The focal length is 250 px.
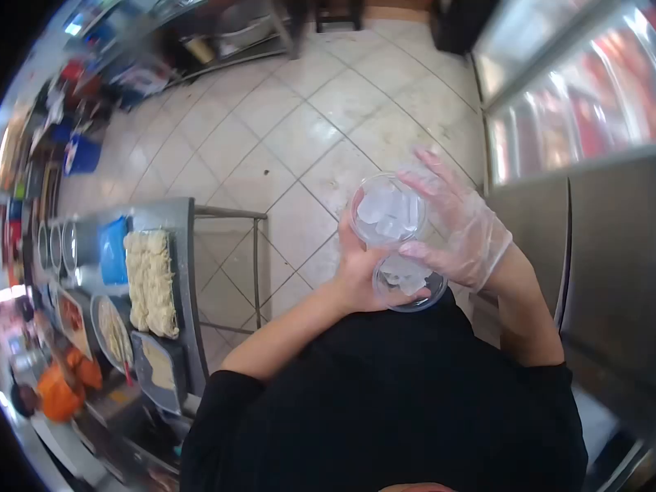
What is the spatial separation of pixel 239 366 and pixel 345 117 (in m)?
1.526

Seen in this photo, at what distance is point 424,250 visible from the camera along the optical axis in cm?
25.3

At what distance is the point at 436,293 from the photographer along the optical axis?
0.939ft

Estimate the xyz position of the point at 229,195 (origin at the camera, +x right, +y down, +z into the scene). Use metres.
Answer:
(-0.692, -0.354, 1.642)

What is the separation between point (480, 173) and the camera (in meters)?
1.325

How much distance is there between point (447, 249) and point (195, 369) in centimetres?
97.2

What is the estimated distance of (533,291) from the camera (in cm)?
21.6

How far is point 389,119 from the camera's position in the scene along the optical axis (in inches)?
56.00

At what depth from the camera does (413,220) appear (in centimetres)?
27.6

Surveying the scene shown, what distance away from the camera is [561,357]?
226mm

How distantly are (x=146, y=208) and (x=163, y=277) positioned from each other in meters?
1.612

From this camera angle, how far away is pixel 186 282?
79.6 cm

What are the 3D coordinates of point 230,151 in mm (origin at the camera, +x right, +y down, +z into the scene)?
(-708, -671, 1615)

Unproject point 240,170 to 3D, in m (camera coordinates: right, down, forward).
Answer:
(-0.619, -0.521, 1.627)

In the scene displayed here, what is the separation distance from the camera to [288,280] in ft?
5.337

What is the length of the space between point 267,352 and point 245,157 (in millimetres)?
1545
